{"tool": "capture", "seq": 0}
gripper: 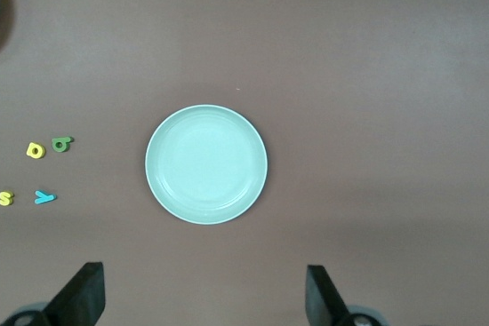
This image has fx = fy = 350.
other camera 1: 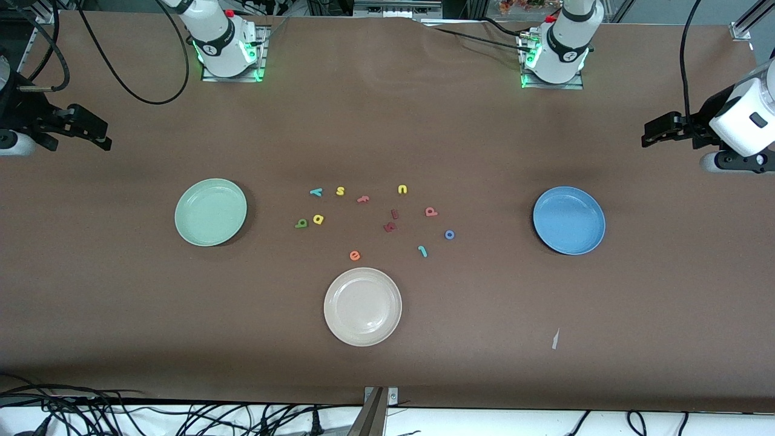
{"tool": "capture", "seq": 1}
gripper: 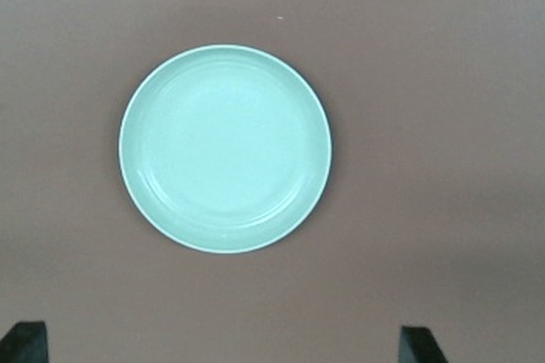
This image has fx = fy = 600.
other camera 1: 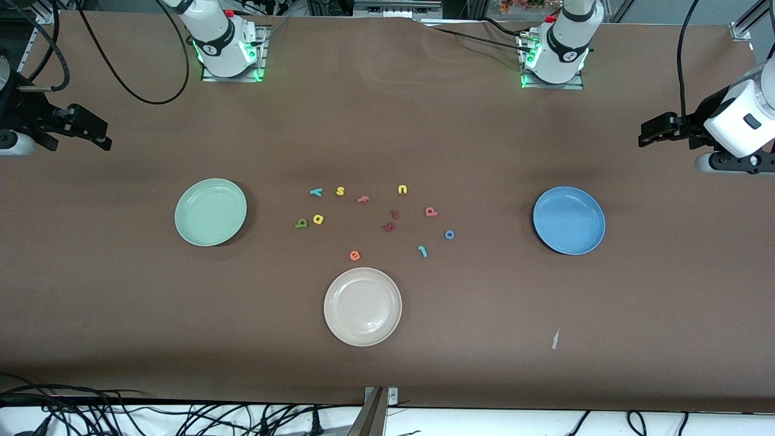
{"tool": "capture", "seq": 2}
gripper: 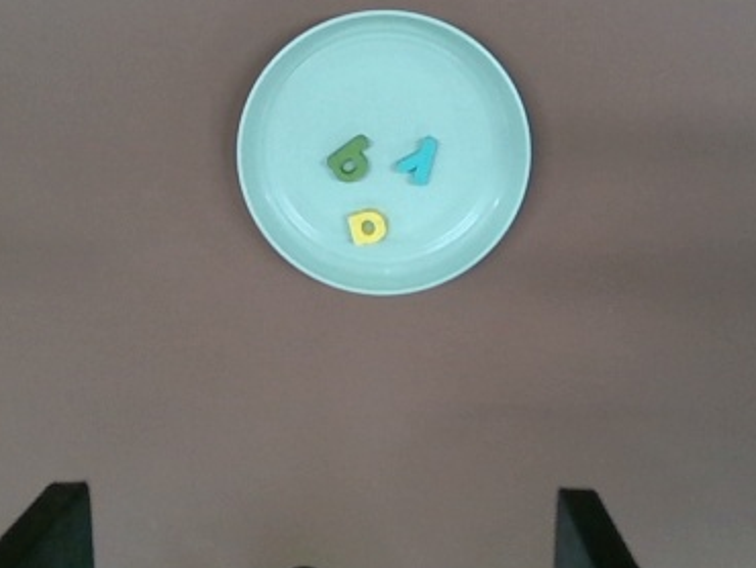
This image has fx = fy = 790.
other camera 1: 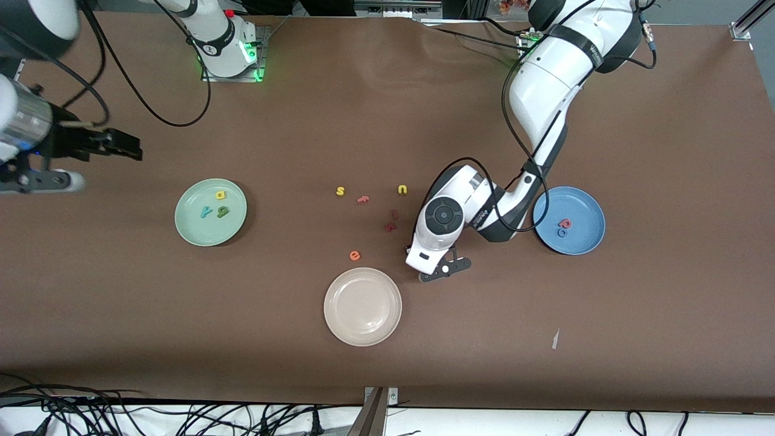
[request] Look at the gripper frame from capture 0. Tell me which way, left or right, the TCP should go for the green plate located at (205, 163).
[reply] Left.
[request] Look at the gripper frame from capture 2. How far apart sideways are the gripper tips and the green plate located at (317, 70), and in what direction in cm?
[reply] Left: 3.0 cm.
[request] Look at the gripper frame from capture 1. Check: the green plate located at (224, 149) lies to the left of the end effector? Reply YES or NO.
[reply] YES.
